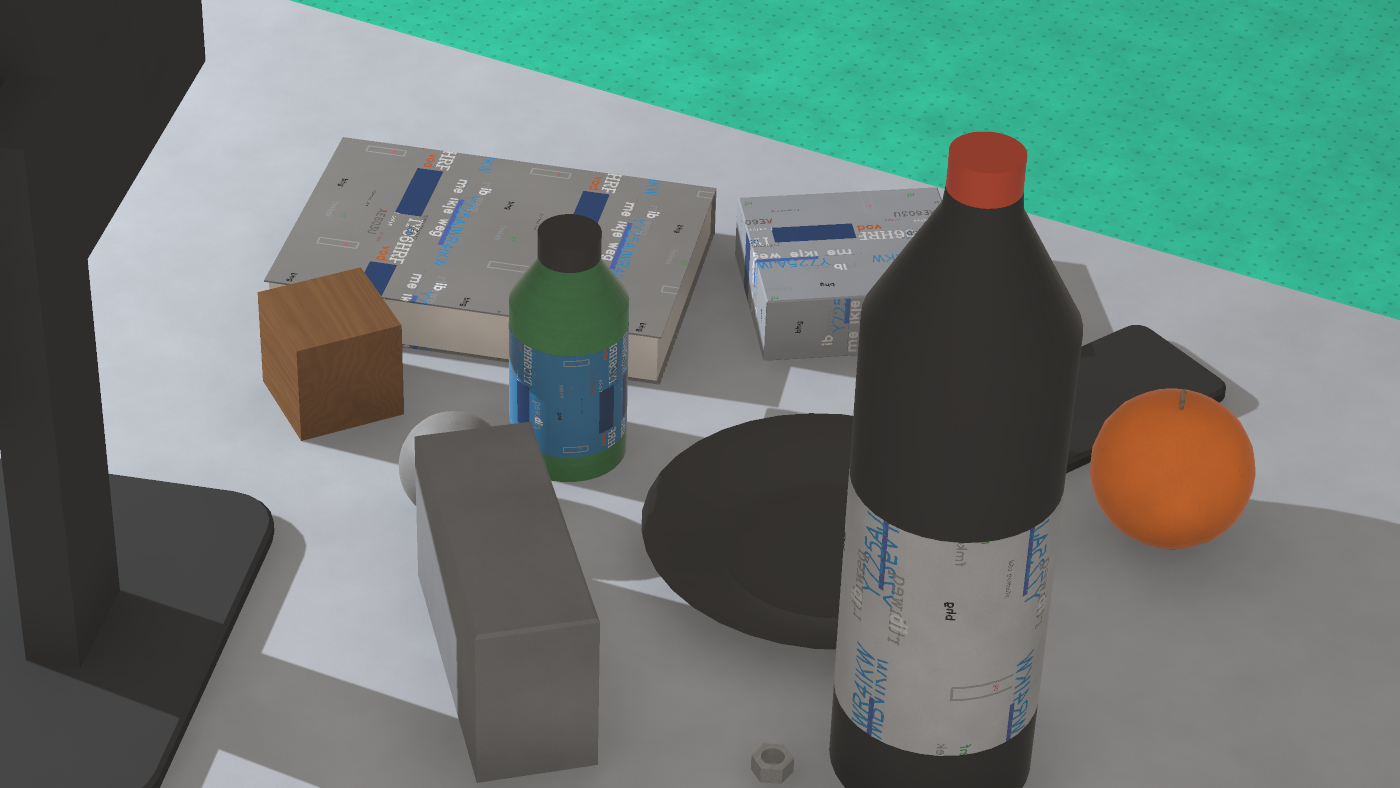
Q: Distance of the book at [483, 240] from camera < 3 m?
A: yes
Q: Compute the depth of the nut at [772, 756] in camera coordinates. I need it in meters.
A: 1.43 m.
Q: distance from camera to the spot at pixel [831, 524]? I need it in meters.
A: Roughly 1.56 m.
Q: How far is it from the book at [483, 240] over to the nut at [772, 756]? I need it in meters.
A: Roughly 0.38 m.
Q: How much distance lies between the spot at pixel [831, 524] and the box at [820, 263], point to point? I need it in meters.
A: The distance is about 0.17 m.
